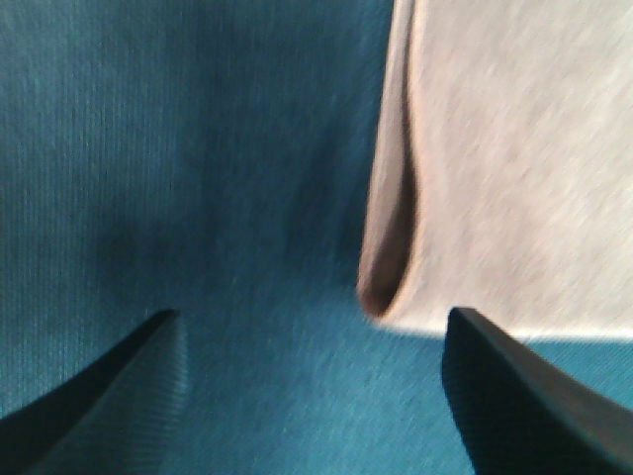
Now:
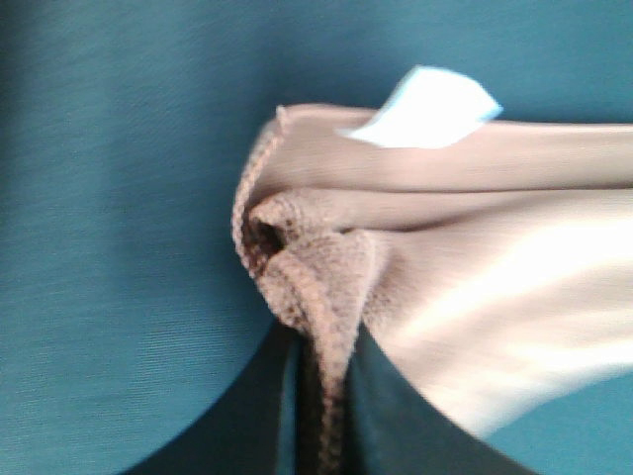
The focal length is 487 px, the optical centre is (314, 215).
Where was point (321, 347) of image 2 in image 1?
moved
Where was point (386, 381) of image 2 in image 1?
on the gripper
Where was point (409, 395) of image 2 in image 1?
on the gripper
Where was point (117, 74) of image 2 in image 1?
out of view
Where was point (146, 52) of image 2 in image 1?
out of view
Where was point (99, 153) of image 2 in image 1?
out of view
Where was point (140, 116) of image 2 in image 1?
out of view
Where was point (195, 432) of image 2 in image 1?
on the gripper
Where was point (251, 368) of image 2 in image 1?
on the gripper
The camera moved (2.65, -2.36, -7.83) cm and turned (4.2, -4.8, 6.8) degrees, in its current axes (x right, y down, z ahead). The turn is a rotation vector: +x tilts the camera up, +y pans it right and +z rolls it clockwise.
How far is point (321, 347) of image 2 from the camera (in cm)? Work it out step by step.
Match in image 1: it moved, so can't triangulate
Estimated depth ≈ 9.5 cm
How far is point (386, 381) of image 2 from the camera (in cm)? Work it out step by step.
Match in image 1: it moves with the camera, so can't triangulate
Estimated depth ≈ 8.4 cm
